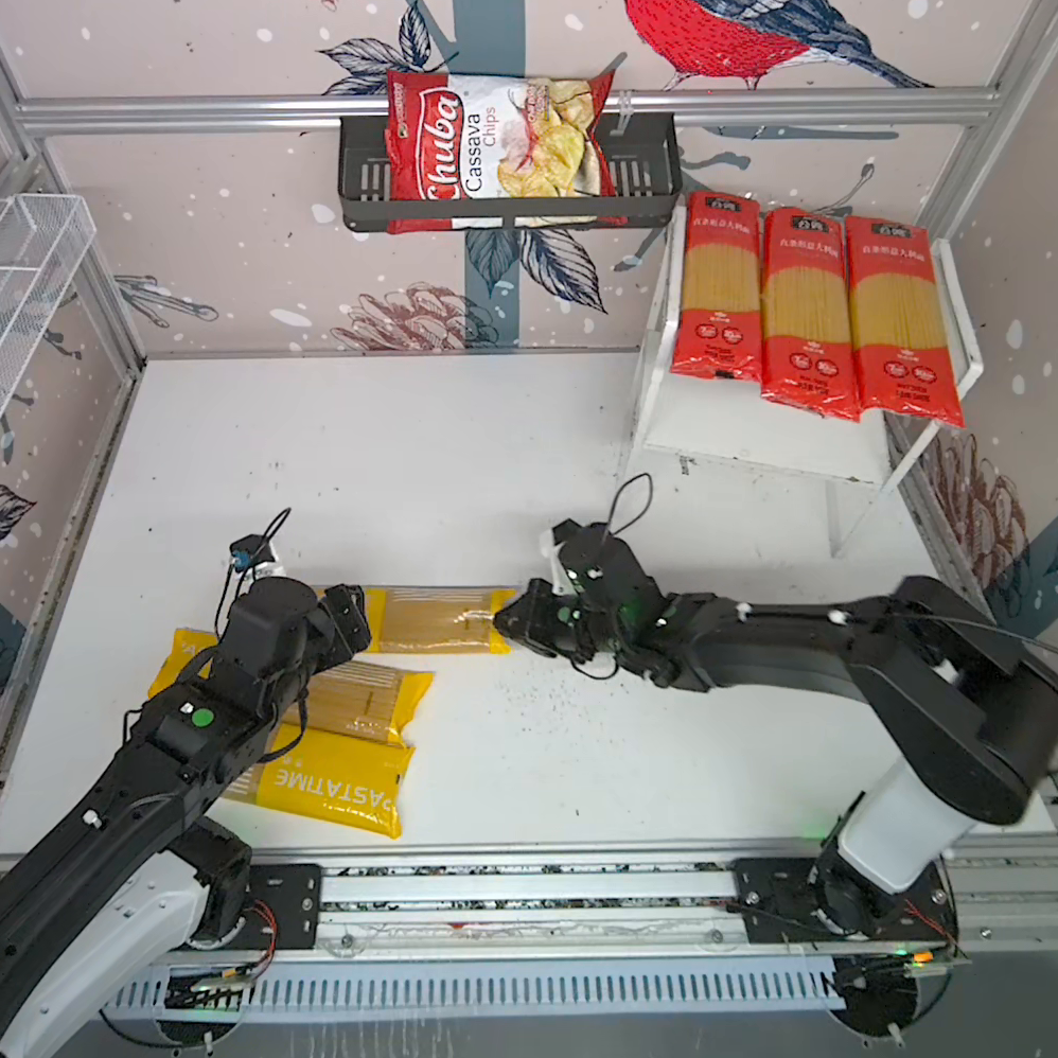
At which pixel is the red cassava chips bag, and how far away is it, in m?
(446, 135), 0.885 m
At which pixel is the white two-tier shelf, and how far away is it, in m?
(861, 459), 0.901 m
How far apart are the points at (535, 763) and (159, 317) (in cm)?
86.8
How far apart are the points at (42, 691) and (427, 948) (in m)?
0.518
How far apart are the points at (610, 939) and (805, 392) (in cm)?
54.9
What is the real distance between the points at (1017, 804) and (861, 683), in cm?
9.7
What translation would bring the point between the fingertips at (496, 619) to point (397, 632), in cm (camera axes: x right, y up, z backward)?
-11.7, -1.8, -1.3
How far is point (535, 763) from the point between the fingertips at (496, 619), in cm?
15.8
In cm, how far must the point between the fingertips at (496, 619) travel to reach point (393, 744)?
17.6
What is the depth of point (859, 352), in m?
0.751
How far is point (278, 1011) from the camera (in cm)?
70.3
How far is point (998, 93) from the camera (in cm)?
93.2
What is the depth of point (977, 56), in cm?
91.6
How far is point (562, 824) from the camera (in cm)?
80.0
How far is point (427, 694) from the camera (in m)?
0.877
